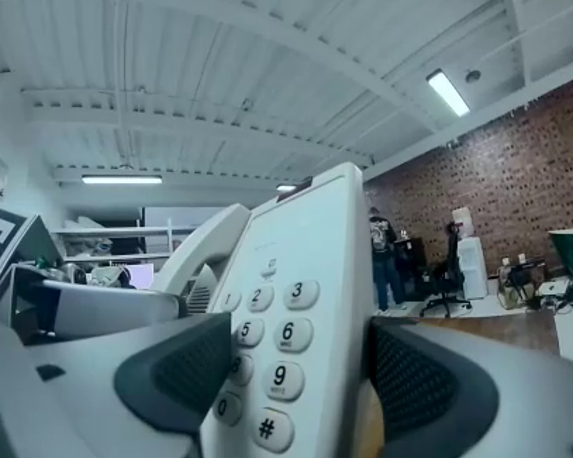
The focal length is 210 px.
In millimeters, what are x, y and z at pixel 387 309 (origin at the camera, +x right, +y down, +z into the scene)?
(1532, 1257, 2964)

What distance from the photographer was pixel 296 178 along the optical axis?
4.739m

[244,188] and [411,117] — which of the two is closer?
[411,117]

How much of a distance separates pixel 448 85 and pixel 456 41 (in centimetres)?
54.8

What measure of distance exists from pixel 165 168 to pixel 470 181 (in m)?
5.076

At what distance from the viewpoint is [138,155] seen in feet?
9.291

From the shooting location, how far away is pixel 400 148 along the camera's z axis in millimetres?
3723

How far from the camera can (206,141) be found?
2860 mm

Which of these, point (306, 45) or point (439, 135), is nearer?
point (306, 45)

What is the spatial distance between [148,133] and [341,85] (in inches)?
99.99

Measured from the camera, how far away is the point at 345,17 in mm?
1244

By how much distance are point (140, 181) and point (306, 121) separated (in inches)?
101.06

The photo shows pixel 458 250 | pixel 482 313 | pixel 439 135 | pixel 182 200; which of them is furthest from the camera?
pixel 182 200

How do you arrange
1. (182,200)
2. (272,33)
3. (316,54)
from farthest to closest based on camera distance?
(182,200) > (316,54) > (272,33)

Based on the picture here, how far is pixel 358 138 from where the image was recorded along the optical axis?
3.022 metres

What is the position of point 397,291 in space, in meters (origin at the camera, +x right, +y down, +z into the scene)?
(1.745, 1.011, 3.063)

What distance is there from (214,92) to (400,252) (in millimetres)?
3603

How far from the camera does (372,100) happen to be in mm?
2364

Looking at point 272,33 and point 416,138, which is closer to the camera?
point 272,33

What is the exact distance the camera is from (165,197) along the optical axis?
381.1cm

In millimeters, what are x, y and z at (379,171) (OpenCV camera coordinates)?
(1917, -1180, 4018)

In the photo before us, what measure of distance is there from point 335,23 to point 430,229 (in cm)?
335.0

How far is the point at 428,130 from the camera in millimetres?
3103
